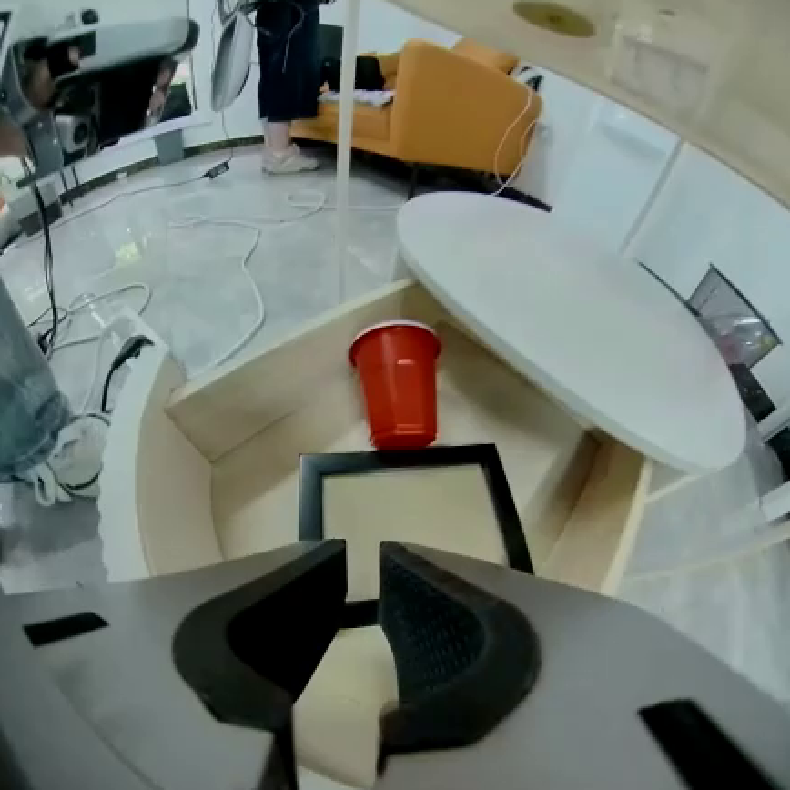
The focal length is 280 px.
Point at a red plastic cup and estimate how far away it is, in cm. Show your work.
Position in the image: (394, 354)
Edge pixels: (363, 384), (435, 384)
Span in pixels = 435 − 363 = 72 px
Real span ≈ 5.3 cm
Distance = focal length × real span / span in pixels = 280 × 5.3 / 72 = 20.6 cm
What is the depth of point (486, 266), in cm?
19.4
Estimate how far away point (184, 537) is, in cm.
12.2
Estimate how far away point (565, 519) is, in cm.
18.8
